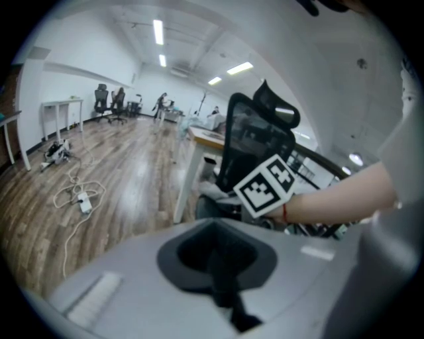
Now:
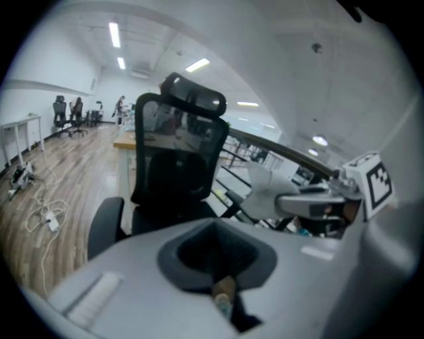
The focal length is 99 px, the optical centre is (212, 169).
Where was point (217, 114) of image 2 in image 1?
[290, 127]
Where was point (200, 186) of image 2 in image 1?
hidden
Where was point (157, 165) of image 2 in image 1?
[237, 168]
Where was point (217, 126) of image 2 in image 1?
[287, 137]
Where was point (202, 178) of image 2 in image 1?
hidden
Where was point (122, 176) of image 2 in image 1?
[190, 172]
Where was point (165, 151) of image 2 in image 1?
[247, 155]
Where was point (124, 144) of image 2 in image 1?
[205, 139]
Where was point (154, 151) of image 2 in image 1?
[238, 153]
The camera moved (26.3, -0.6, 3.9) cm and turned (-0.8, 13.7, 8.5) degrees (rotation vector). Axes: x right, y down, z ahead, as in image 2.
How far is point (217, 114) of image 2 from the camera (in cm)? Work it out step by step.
Same point in image 1: (290, 127)
Lens distortion: too large to triangulate
Depth by eye ≈ 53.0 cm
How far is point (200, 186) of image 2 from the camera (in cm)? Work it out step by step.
Same point in image 1: hidden, so can't triangulate
Depth by eye ≈ 60.3 cm
